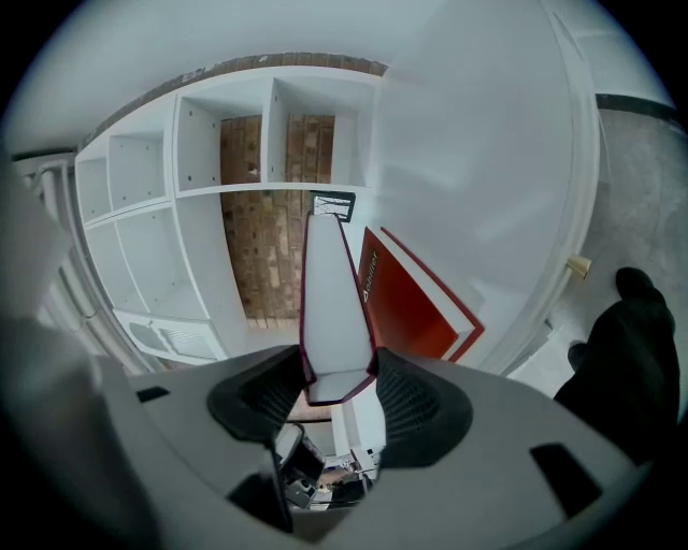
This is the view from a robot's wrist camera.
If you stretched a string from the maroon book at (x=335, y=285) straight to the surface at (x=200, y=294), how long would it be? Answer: Around 544 mm, point to point.
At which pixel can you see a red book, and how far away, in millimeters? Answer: (x=414, y=301), 152 mm
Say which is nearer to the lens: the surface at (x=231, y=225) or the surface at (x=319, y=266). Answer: I'd say the surface at (x=319, y=266).
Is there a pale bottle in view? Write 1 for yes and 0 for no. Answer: 0
